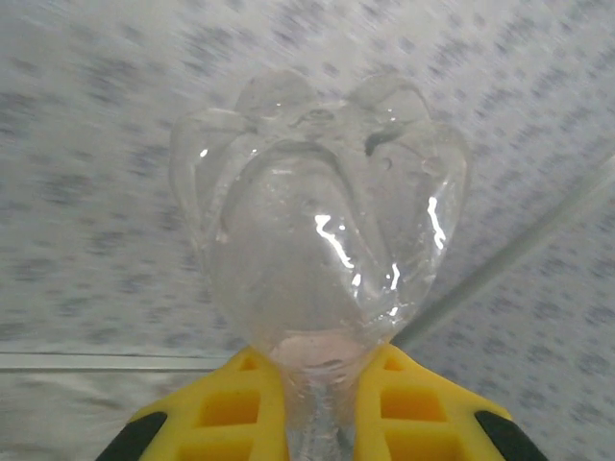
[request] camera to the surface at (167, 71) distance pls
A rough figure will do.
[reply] Approximately 34 centimeters.
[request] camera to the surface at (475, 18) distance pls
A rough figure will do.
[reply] Approximately 40 centimeters.
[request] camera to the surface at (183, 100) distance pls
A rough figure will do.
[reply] Approximately 36 centimeters.
